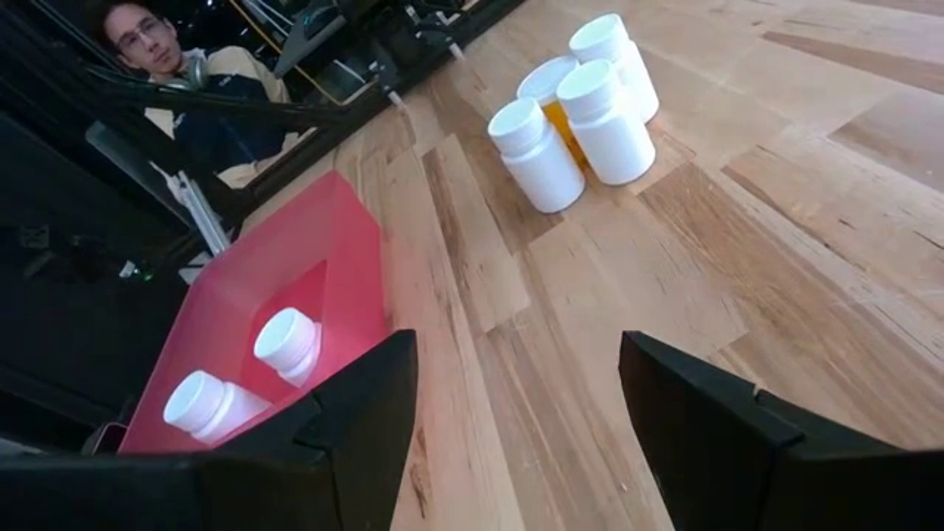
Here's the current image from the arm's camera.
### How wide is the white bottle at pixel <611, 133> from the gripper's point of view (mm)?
Just about 38 mm.

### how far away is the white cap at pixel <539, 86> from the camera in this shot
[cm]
Approximately 31.7 cm.

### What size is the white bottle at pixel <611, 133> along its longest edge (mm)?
77 mm end to end.

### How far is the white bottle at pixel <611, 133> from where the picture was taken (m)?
0.288 m, roughly.

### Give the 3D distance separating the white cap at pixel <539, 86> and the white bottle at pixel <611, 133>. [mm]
Close to 63 mm.

